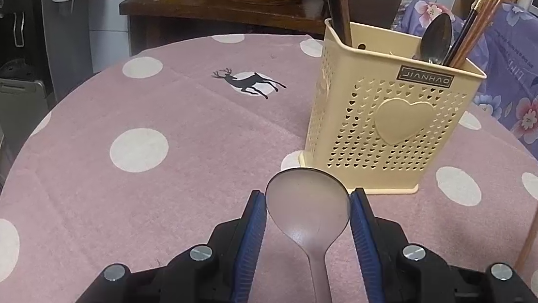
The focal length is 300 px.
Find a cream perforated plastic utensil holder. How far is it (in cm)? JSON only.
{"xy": [384, 114], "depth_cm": 23.6}
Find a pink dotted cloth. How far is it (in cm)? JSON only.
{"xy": [71, 215], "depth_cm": 19.5}
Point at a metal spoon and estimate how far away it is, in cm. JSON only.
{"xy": [435, 44], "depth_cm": 26.8}
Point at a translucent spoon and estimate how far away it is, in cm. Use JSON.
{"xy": [308, 203], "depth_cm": 11.8}
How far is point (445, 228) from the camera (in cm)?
27.7
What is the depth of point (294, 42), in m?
0.60
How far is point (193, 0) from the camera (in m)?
0.77
